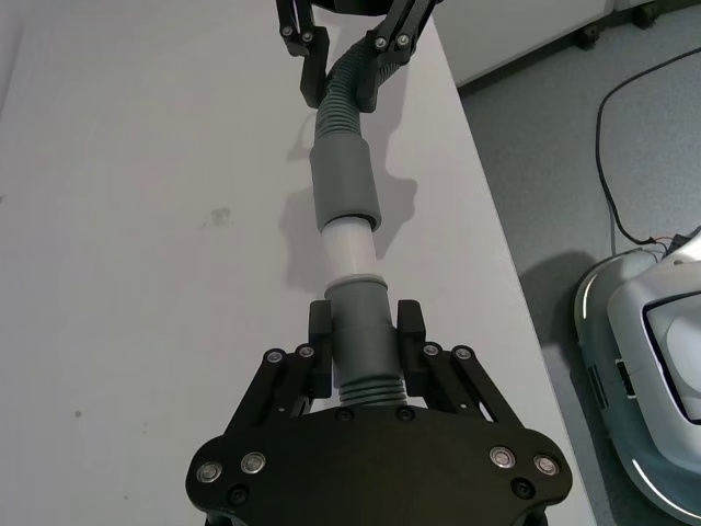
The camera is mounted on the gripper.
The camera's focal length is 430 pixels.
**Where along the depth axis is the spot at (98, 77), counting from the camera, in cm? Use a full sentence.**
In this image, the depth of the spot at (98, 77) is roughly 49.0 centimeters.

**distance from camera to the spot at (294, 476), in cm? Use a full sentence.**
The spot at (294, 476) appears at a camera distance of 11.0 centimeters.

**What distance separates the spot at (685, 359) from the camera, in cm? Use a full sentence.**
The spot at (685, 359) appears at a camera distance of 54.5 centimeters.

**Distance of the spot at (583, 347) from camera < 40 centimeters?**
nope

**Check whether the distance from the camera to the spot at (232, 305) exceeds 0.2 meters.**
yep

